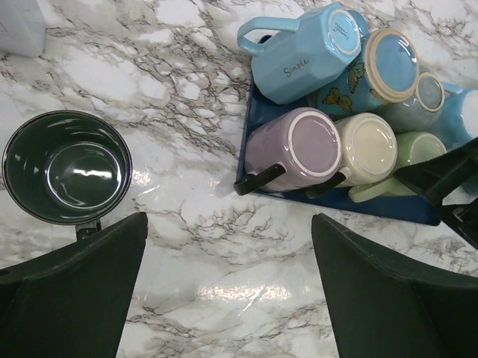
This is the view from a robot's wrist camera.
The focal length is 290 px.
Question: If the image were rotated by two quarter turns, would the green mug at (67, 163) sit on the right or left? Format: JSON
Answer: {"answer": "right"}

Question: A stop to keep the small white bottle at (22, 20) from being shoved away by the gripper should go on which side of the small white bottle at (22, 20), right or left, in the camera's view? Format: JSON
Answer: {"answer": "left"}

Question: A person facing the same way as the camera: which side of the green mug at (67, 163) is the lilac mug at (293, 152) on for them, right or left? Format: JSON
Answer: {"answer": "right"}

Question: Suppose a tracker confused the two and placed the small white bottle at (22, 20) at the lilac mug at (293, 152)'s location. In the image, is its error toward the left or right? Format: JSON
Answer: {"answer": "right"}

